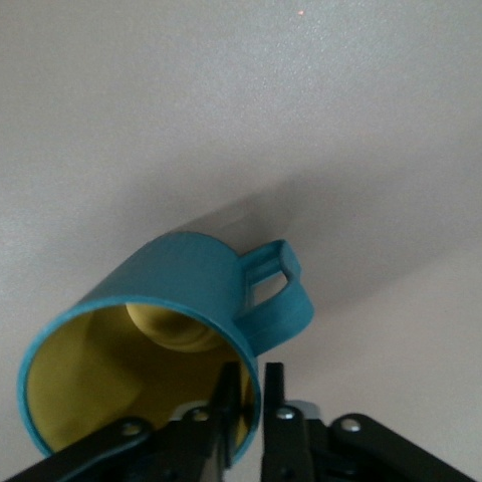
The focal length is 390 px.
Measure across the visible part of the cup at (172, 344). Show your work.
Actual size ≈ 8.1 cm
Opposite edges: (34, 341), (271, 347)
Apparent size = √((271 - 34)² + (347 - 341)²) = 237 px
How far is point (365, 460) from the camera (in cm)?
9.9
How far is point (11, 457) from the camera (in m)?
0.255
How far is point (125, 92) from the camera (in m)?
0.192
